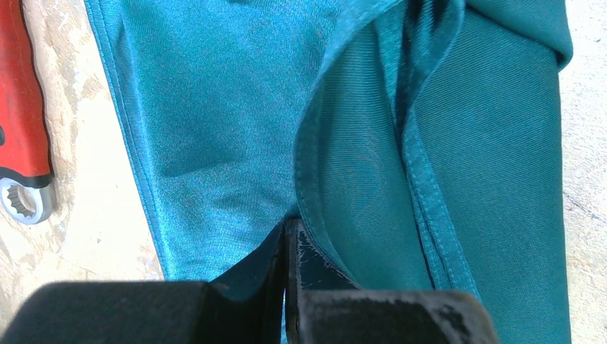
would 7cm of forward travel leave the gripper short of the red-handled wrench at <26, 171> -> No
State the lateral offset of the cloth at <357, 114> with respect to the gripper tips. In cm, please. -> My estimate is 2.6cm to the right.
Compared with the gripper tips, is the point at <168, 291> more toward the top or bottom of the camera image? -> The point at <168, 291> is nearer the bottom of the camera image than the gripper tips.
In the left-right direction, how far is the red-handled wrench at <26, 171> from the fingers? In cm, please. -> Estimate: 14.6cm to the left.
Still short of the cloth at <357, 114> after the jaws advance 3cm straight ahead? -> No
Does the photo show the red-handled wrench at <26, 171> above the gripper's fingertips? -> Yes.
